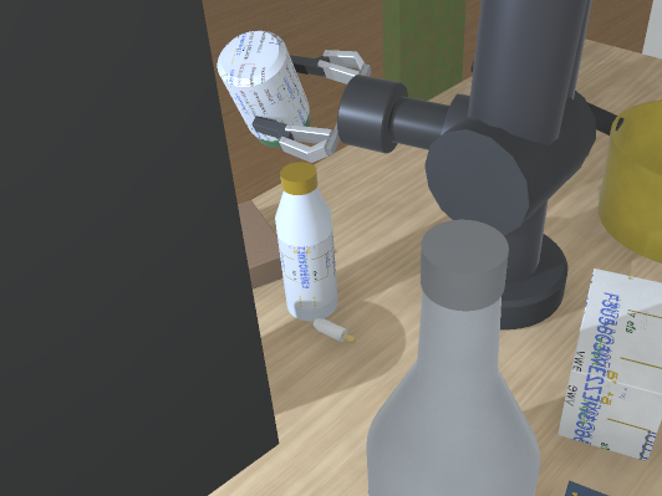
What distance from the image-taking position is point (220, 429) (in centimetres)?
41.3

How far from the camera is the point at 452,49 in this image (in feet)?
6.73

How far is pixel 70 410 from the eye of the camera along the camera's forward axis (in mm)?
332

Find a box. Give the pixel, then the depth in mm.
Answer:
[621, 364], 489 mm

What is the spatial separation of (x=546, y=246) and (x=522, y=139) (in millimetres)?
163

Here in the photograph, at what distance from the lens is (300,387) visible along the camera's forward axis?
1.925 ft

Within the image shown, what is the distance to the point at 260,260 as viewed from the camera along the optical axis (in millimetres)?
674

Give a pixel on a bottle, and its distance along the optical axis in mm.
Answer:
(306, 244), 589 mm

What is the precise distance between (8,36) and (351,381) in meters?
0.41

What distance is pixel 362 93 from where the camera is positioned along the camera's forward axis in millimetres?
671

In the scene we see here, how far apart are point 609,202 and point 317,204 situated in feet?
1.04

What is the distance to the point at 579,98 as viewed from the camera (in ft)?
2.08

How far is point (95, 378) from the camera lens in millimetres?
333

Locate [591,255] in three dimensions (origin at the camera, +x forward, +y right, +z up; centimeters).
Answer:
(69.1, 25.7, -0.7)

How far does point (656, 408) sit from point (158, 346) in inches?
13.21

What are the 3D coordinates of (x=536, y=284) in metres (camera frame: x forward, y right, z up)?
(0.613, 0.180, -0.031)

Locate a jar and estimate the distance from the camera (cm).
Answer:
(263, 82), 68.1 cm
